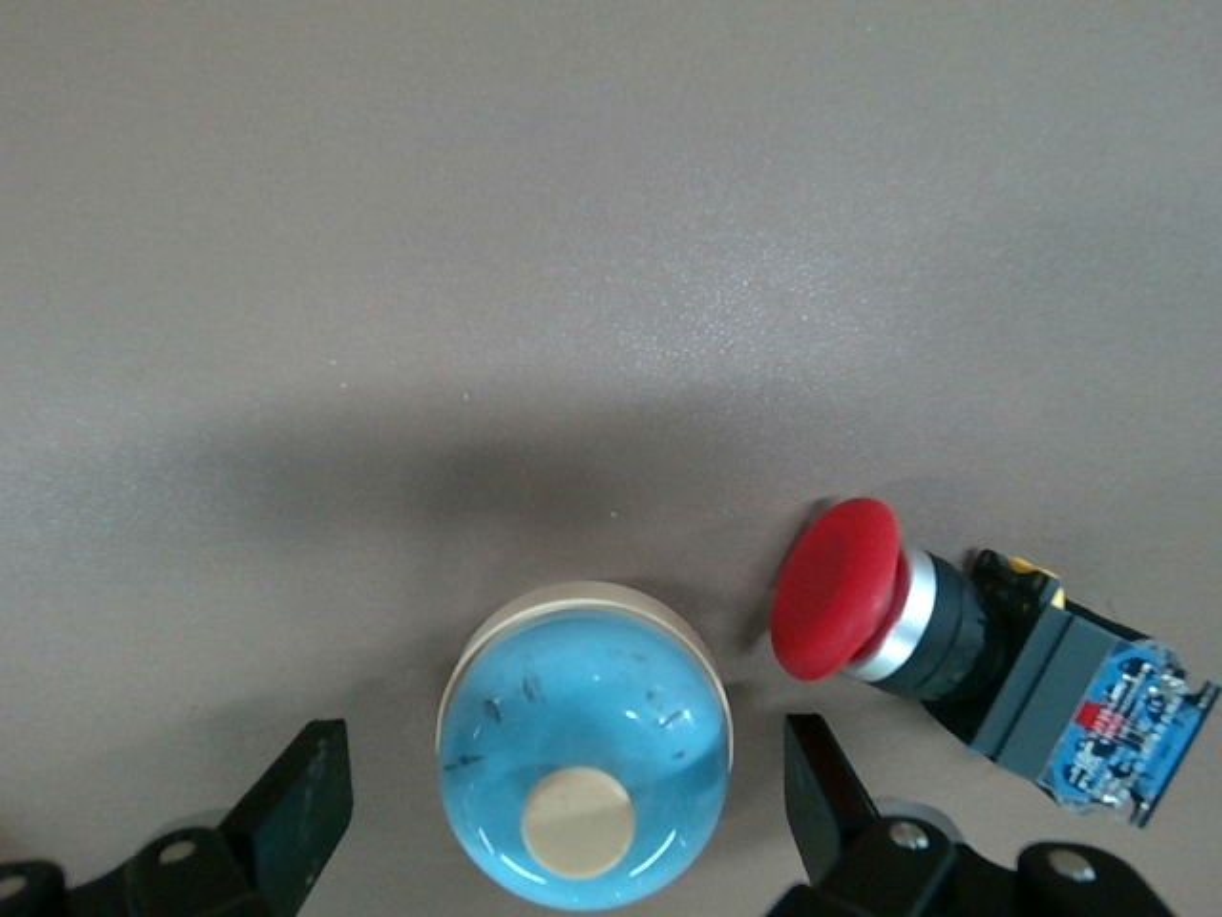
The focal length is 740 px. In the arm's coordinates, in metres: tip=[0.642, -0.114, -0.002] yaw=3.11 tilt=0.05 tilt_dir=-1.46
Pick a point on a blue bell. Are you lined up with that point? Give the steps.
Blue bell: pixel (587, 751)
Spot straight below the gripper: (566, 730)
Offset right in the picture: about 0.006 m
Offset up in the picture: about 0.010 m, after correcting for the viewing angle (in raw pixels, the point is below the landing spot)
Picture right, in the arm's axes = (cos(yaw), sin(yaw)) = (cos(3.11), sin(3.11)) = (-1.000, 0.032)
Picture up, in the arm's axes = (-sin(yaw), cos(yaw)) = (-0.032, -1.000)
Move = offset right * picture right + offset up * picture up = 0.006 * (-1.000, 0.032) + 0.010 * (-0.032, -1.000) = (-0.006, -0.010) m
Target = tip + move = (0.642, -0.114) + (-0.006, -0.010) = (0.636, -0.124) m
Length of the move = sqrt((-0.006)^2 + (-0.010)^2) = 0.012 m
Lined up (within 0.02 m)? 0.012 < 0.02, so yes
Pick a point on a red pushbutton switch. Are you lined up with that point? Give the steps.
Red pushbutton switch: pixel (955, 640)
Spot straight below the gripper: (566, 730)
Offset right in the picture: about 0.074 m
Offset up in the picture: about 0.027 m
Picture right, in the arm's axes = (cos(yaw), sin(yaw)) = (cos(3.11), sin(3.11)) = (-1.000, 0.032)
Picture up, in the arm's axes = (-sin(yaw), cos(yaw)) = (-0.032, -1.000)
Move = offset right * picture right + offset up * picture up = 0.074 * (-1.000, 0.032) + 0.027 * (-0.032, -1.000) = (-0.075, -0.025) m
Target = tip + move = (0.642, -0.114) + (-0.075, -0.025) = (0.567, -0.139) m
Length of the move = sqrt((-0.075)^2 + (-0.025)^2) = 0.079 m
Lined up (within 0.02 m)? 0.079 >= 0.02, so no
